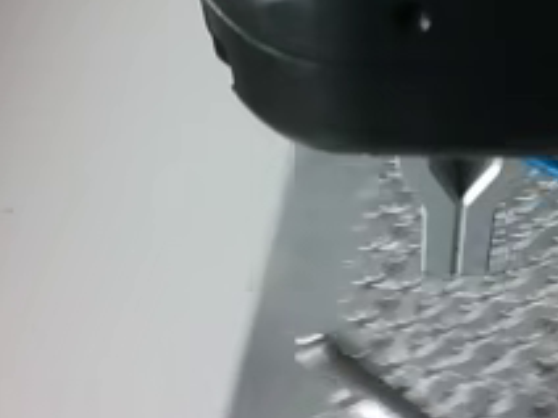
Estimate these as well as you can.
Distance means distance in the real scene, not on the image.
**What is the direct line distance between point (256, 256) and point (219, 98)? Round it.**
11 centimeters

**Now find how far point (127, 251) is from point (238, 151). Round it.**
8 centimeters

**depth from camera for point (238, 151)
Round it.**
47 centimeters

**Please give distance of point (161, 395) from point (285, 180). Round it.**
13 centimeters

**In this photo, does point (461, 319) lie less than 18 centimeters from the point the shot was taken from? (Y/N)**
N

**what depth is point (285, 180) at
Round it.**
45 centimeters

